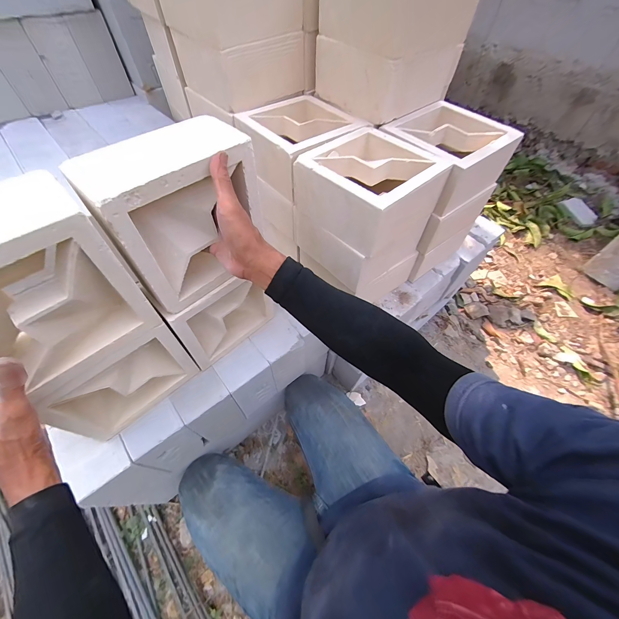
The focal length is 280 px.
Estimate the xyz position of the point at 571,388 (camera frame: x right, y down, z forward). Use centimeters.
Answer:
(86.3, 26.0, 91.2)

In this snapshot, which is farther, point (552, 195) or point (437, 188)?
point (552, 195)

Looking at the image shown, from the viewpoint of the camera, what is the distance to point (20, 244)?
24.1 centimetres

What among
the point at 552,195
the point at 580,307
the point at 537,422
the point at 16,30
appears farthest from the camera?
the point at 552,195

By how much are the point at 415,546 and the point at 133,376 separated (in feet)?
1.466

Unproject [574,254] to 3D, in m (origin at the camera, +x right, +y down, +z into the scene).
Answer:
(1.092, -0.226, 1.141)

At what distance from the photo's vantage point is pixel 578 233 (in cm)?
114.0

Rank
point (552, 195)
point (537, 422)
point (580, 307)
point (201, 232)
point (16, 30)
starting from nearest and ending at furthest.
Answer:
point (537, 422) → point (201, 232) → point (16, 30) → point (580, 307) → point (552, 195)

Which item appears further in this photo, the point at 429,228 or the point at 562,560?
the point at 429,228

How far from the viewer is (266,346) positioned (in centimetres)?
61.2

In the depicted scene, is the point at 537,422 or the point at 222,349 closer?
the point at 537,422

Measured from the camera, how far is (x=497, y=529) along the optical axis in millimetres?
202

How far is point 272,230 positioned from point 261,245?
1.091 feet

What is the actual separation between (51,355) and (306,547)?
1.580ft

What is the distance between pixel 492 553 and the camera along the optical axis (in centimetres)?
19.1

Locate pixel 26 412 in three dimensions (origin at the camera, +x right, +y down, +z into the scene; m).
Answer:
(-0.298, 0.109, 0.292)

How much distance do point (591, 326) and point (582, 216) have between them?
0.493 meters

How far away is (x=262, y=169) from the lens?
58.5cm

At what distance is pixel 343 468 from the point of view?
0.566 m

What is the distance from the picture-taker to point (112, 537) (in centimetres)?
68.1

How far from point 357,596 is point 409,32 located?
0.737 metres

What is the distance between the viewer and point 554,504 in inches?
7.21

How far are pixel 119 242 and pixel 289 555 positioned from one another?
546 millimetres
